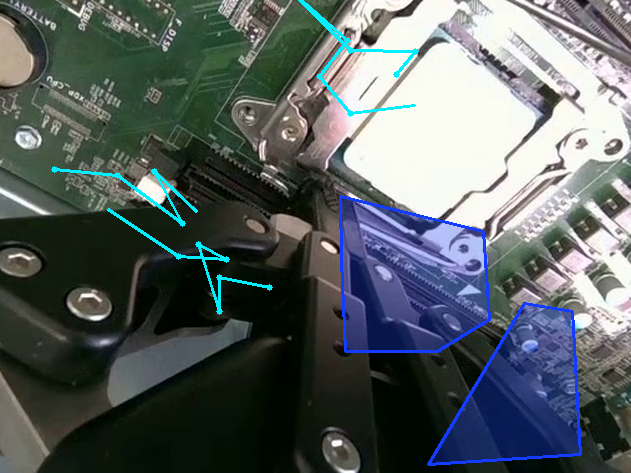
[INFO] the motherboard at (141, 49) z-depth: 135 millimeters
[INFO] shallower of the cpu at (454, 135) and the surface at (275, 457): the surface at (275, 457)
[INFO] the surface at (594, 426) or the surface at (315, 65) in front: the surface at (315, 65)
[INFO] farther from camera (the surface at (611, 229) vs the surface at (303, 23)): the surface at (611, 229)
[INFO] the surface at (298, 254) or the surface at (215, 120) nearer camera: the surface at (298, 254)
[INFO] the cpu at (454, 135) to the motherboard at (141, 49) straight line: 91 millimeters
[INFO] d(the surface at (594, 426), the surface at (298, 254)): 176 millimeters
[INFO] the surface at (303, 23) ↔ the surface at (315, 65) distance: 11 millimeters
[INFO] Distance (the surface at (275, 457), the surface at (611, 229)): 147 millimeters
